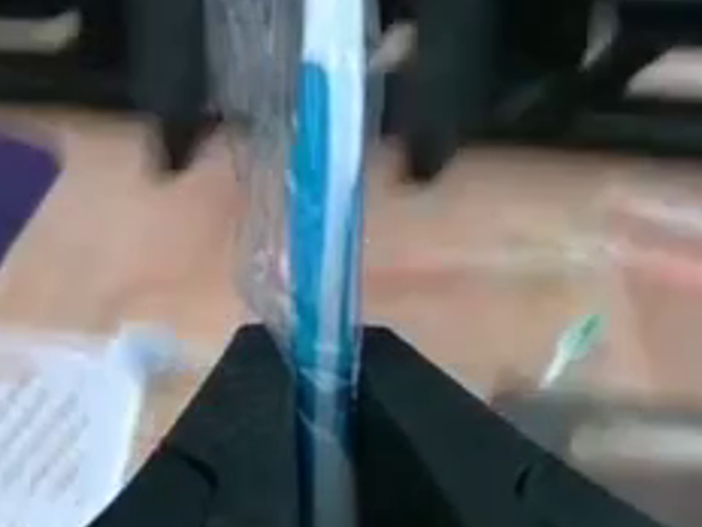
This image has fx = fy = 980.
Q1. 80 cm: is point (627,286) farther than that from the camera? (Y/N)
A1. N

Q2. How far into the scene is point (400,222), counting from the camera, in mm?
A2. 581 mm

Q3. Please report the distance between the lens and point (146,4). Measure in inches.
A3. 5.4 in

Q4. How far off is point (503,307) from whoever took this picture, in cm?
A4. 52.8 cm

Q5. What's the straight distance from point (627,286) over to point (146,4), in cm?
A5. 45.2 cm

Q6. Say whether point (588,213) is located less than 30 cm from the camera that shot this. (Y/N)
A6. N

